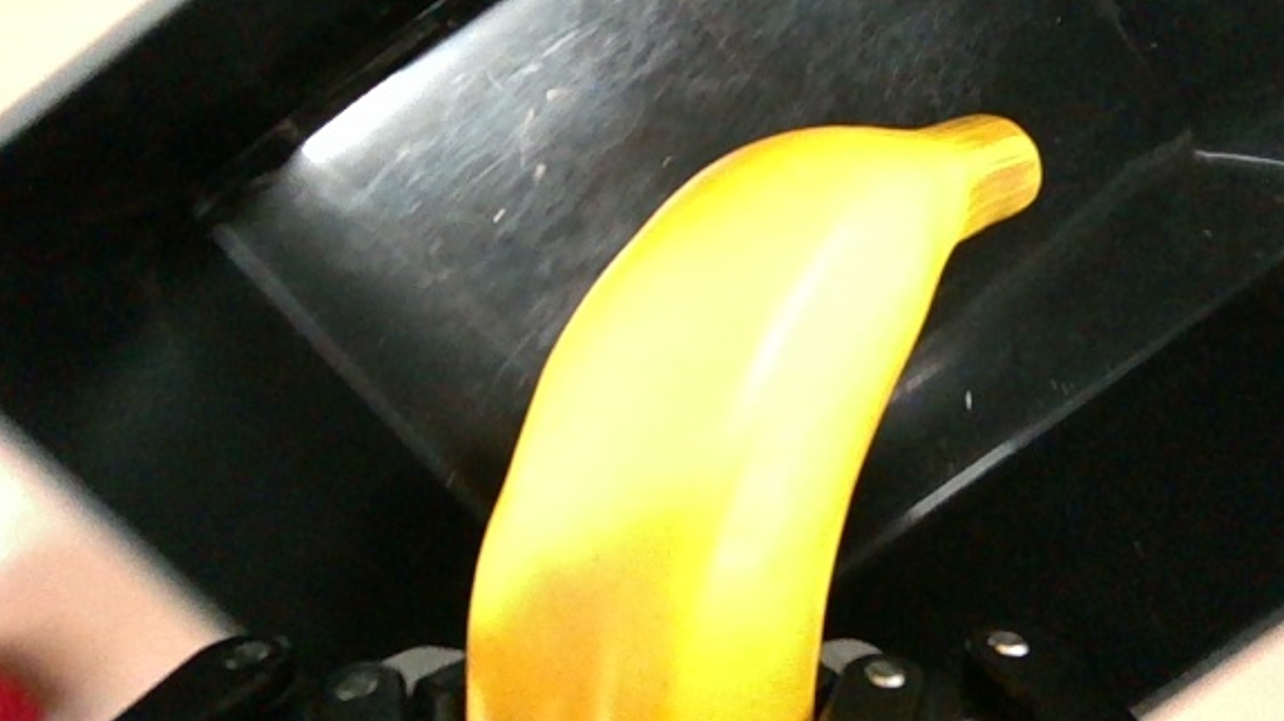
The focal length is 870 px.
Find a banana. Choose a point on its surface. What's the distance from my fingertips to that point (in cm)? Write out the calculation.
Where the fingertips would meet: pixel (651, 597), depth ~ 16.4 cm
Banana: pixel (662, 545), depth ~ 9.6 cm
Ahead = object depth - fingertip depth = 9.6 - 16.4 = -6.8 cm
Right of the fingertips ~ 0.5 cm
Down from the fingertips ~ -3.2 cm
Straight-line distance = sqrt(ahead**2 + right**2 + down**2) = sqrt((-6.8)**2 + 0.5**2 + (-3.2)**2) = 7.5 cm
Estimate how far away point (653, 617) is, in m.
0.09
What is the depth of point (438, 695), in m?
0.12
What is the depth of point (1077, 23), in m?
0.26
